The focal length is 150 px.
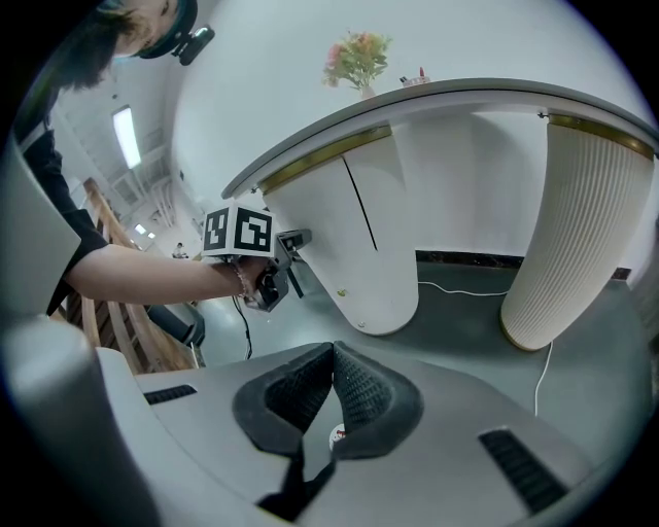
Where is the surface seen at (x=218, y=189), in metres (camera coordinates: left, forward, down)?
(1.387, 1.564, -0.890)

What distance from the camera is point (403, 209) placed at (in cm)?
35.6

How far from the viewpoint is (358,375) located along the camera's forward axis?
7.3 cm

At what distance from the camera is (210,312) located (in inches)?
65.53

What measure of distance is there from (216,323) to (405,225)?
1.931 metres

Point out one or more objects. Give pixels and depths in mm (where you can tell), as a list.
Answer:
- ribbed pedestal (578,238)
- drawer (360,232): 340 mm

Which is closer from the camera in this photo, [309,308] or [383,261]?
[383,261]

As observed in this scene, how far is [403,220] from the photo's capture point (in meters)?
0.371

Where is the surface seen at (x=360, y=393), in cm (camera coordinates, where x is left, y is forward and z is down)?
(-1.6, 6.9, 7.2)

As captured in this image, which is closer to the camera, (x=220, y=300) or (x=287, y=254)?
(x=287, y=254)

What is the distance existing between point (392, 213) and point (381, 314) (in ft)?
1.219

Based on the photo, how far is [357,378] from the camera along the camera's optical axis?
74 mm

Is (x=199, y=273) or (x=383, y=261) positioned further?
(x=383, y=261)

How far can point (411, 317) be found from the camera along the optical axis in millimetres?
660

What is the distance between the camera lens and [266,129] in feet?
2.433

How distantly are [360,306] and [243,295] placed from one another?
383mm

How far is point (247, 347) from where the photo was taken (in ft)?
3.296

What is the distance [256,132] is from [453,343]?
158.1cm
